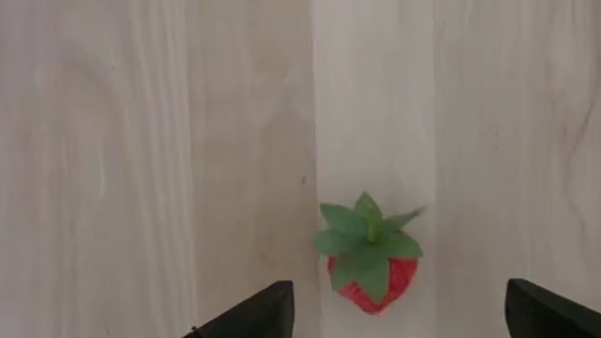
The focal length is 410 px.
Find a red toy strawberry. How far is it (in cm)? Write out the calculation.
Pixel: (373, 254)
Edge pixels: (315, 245), (418, 261)
Span in the image = √((418 − 315)² + (261 − 245)²) = 104 px
Real span ≈ 3.8 cm
Distance from the camera = focal length × real span / span in the image = 410 × 3.8 / 104 = 15.0 cm
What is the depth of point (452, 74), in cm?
15.8
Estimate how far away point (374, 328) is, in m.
0.164
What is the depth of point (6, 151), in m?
0.152
